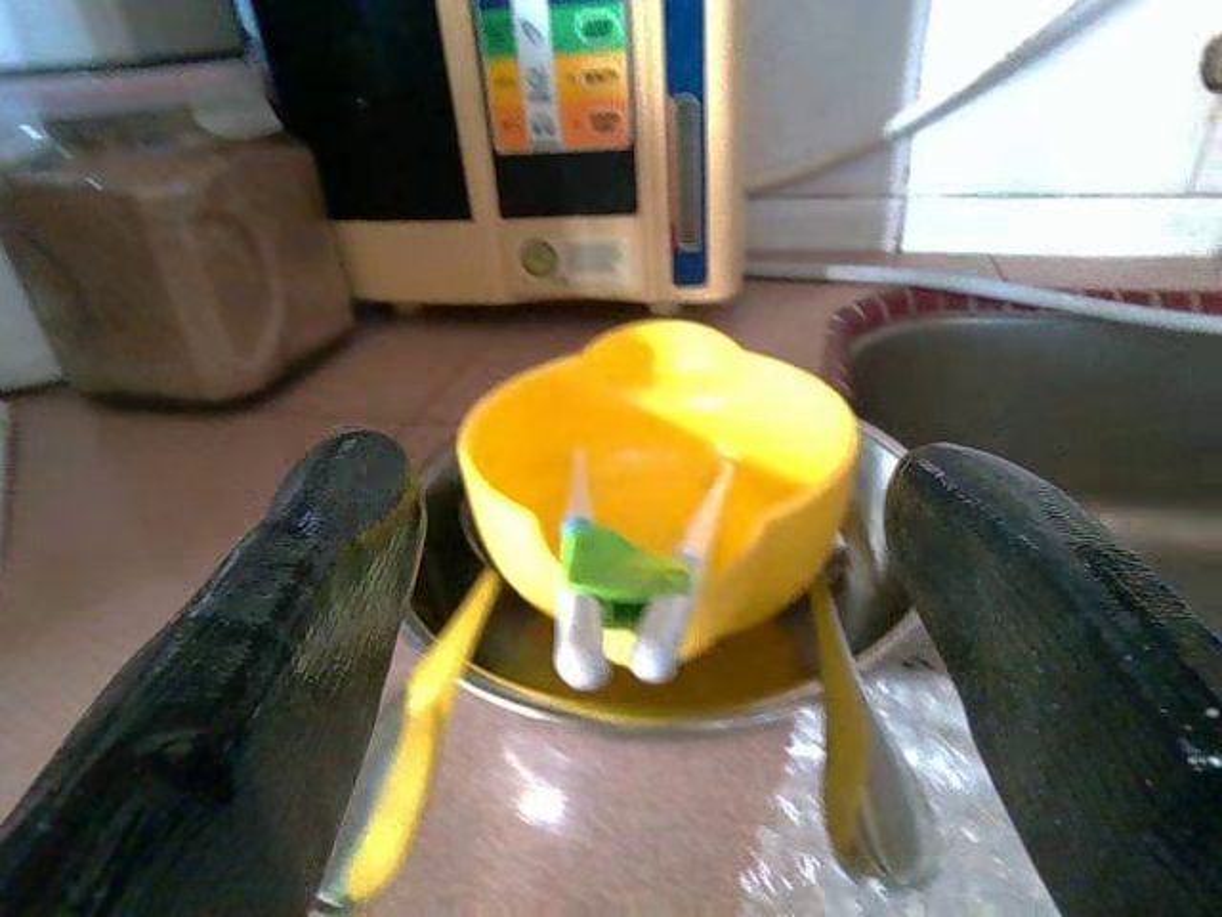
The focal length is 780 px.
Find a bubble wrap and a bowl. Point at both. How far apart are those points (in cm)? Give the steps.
Bubble wrap: at (951, 768), depth ≈ 15.8 cm
Bowl: at (663, 400), depth ≈ 27.0 cm
Gap in the image plane ≈ 10.0 cm
Depth gap = 27.0 - 15.8 = 11.2 cm
Distance = √(gap in the image plane² + depth gap²) = √(10.0² + 11.2²) = 15.0 cm
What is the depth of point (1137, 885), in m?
0.061
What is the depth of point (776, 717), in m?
0.159
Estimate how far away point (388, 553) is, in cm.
8.5
